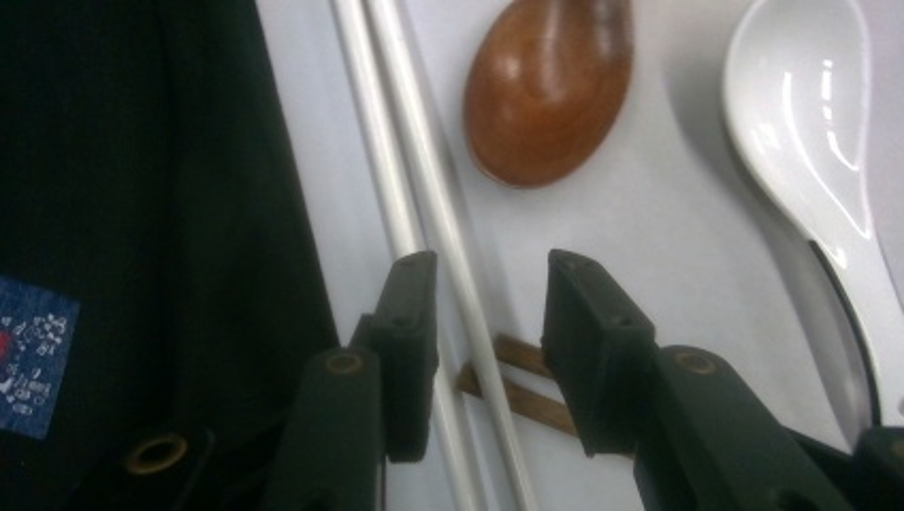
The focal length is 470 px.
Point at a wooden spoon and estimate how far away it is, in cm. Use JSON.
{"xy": [551, 69], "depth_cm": 11.6}
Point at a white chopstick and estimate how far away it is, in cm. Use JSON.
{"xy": [386, 165], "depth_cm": 13.1}
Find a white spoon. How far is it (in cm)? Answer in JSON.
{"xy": [796, 86], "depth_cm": 12.4}
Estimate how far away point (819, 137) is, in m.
0.125
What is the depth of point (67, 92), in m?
0.154
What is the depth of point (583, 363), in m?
0.077
